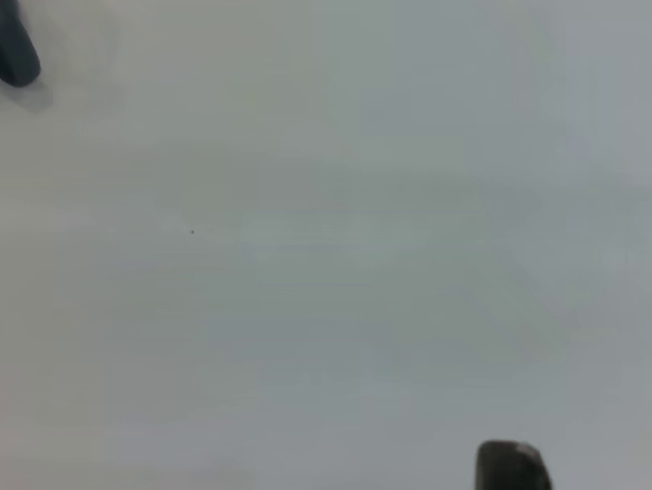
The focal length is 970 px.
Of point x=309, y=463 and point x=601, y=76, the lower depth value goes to point x=309, y=463.
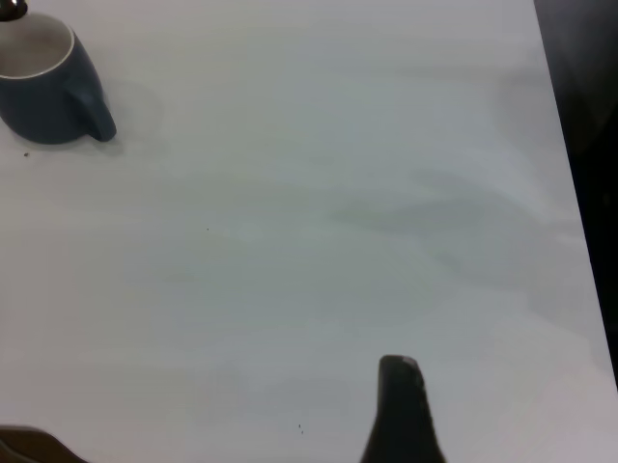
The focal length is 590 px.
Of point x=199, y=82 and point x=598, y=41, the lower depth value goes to point x=199, y=82.
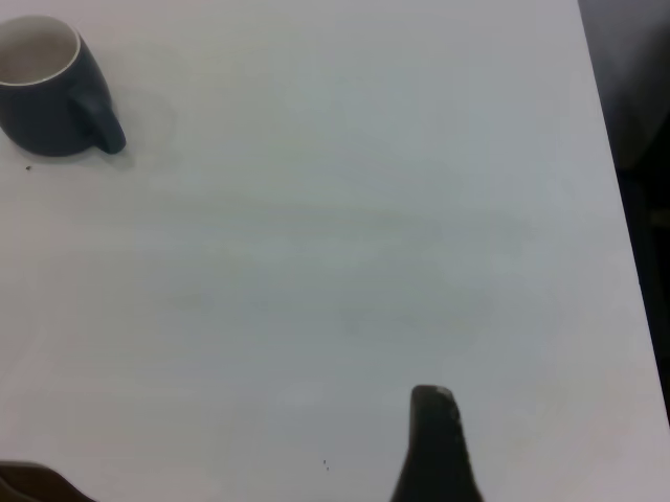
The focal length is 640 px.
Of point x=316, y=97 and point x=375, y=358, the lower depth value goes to point x=375, y=358.
